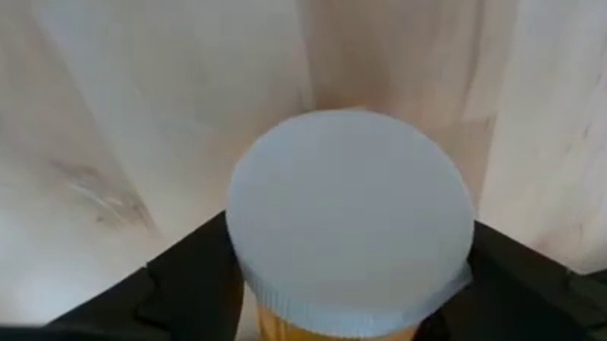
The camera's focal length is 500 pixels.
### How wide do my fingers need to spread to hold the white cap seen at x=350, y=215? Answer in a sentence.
Side to side, the width of the white cap seen at x=350, y=215 is about 4.2 centimetres.

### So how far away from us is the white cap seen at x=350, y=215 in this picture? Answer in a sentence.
The white cap seen at x=350, y=215 sits 8.5 centimetres from the camera.

